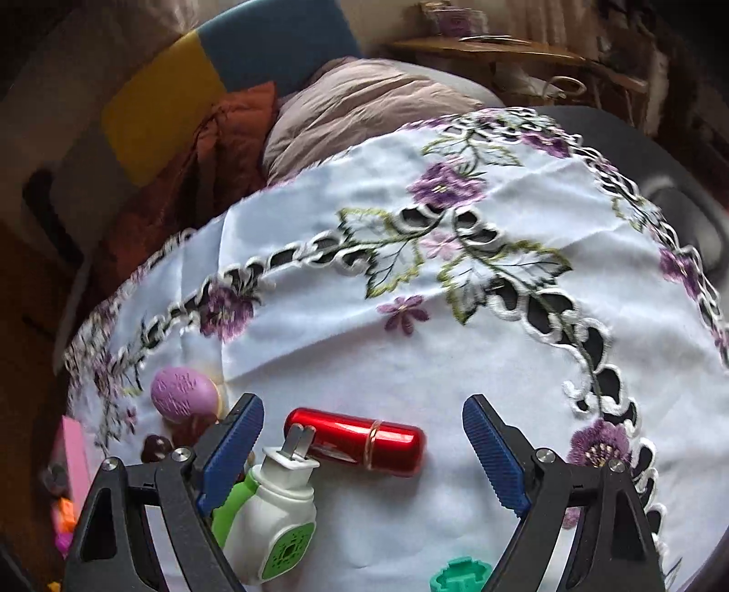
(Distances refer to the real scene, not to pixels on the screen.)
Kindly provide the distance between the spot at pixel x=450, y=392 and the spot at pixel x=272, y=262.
Somewhere around 166 mm.
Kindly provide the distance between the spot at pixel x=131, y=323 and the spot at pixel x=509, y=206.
Somewhere around 406 mm.
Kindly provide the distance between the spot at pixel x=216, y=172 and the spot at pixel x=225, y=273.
Somewhere around 317 mm.
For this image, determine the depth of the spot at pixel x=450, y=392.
Maybe 140 mm.
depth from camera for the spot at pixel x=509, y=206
It's 182 mm away.
